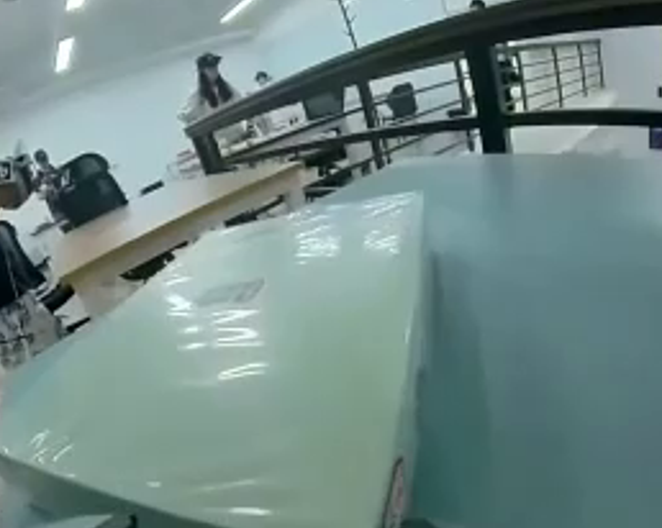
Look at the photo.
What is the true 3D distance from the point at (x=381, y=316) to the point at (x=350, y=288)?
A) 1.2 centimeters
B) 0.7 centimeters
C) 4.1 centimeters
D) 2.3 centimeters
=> D
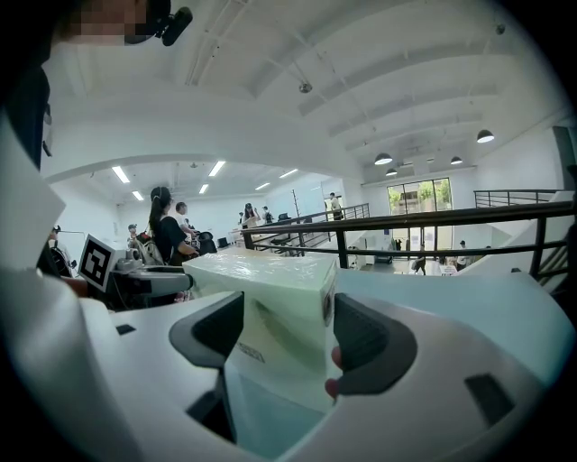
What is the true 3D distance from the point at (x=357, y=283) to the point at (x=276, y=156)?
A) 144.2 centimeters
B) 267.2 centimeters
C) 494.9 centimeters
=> B
